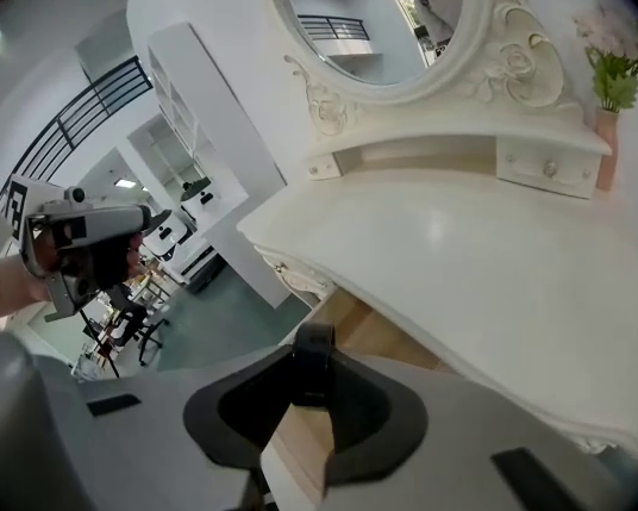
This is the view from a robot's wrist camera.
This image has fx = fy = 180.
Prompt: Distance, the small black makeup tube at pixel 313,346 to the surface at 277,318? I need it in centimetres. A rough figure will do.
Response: 124 centimetres

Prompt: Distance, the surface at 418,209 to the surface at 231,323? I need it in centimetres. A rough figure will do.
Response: 158 centimetres

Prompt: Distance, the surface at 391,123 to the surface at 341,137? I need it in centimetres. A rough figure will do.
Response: 18 centimetres

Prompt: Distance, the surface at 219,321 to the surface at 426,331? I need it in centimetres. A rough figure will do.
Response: 176 centimetres

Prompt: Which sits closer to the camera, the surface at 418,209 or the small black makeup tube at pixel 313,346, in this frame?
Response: the small black makeup tube at pixel 313,346

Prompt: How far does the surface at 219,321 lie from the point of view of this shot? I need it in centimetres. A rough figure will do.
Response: 147 centimetres

